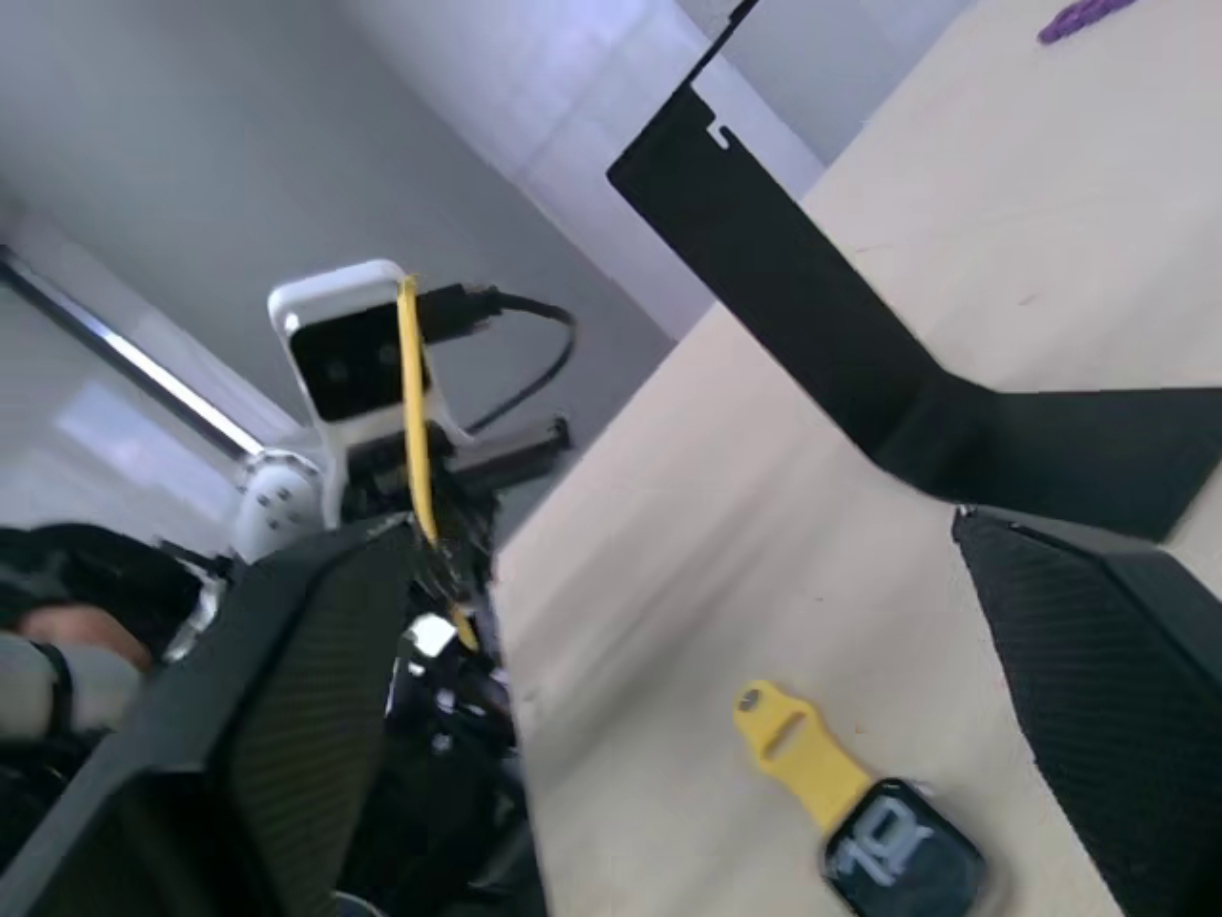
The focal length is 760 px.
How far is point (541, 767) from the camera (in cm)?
40.3
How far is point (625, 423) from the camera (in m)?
0.75
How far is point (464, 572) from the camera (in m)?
0.26
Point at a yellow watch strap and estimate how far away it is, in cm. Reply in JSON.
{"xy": [795, 749], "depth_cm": 26.2}
